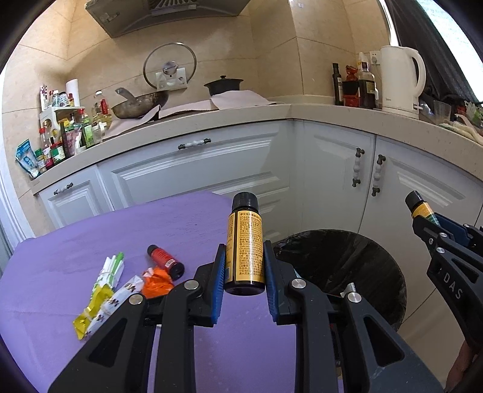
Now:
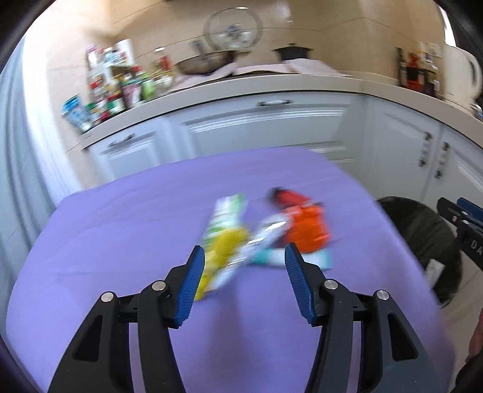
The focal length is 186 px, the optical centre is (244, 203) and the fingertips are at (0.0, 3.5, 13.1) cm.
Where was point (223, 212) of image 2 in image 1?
[104, 270]
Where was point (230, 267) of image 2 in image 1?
[96, 318]
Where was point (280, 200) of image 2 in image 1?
[153, 258]
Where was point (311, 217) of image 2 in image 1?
[156, 279]
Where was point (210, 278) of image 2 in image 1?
[87, 324]
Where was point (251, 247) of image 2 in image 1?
[109, 303]
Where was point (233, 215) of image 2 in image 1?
[109, 273]
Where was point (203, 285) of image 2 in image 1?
[83, 328]
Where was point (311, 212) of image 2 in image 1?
[158, 274]
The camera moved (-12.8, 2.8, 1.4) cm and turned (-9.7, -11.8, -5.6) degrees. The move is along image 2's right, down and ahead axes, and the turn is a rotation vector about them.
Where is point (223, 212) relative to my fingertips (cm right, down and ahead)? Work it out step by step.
Match in image 1: (104, 270)
Lens distortion: too large to triangulate
Depth ≈ 22.0 cm
Right of the camera = (x - centre x) · depth / focal length = (223 - 244) · 22.0 / 186 = -2.5 cm
Down from the camera = (y - centre y) · depth / focal length = (212 - 203) · 22.0 / 186 = 1.1 cm
From the fingertips = (right, down, depth) - fingertips = (-2.5, 1.1, 22.0) - (0.0, 3.5, 13.1) = (-2.5, -2.4, 8.9) cm
Would the fingertips close on that exact spot? no
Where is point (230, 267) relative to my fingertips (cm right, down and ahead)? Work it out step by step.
Match in image 1: (96, 318)
Lens distortion: too large to triangulate
Depth ≈ 15.9 cm
Right of the camera ≈ -1.2 cm
Down from the camera ≈ 5.7 cm
From the fingertips = (right, down, depth) - fingertips = (-1.2, 5.7, 15.9) - (0.0, 3.5, 13.1) = (-1.2, 2.2, 2.8) cm
Would the fingertips close on that exact spot? no
